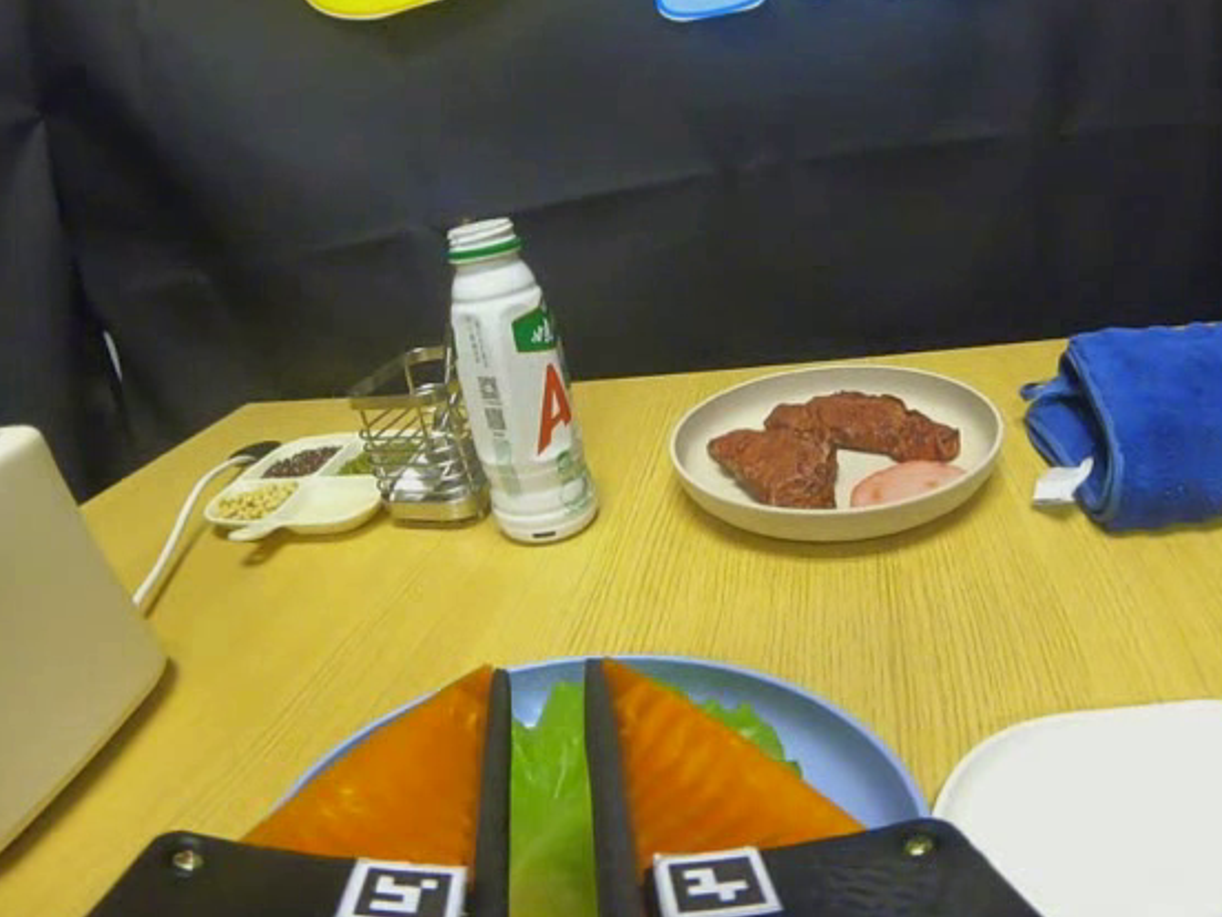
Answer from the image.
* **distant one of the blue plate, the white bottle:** The white bottle.
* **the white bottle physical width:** 2.3 inches.
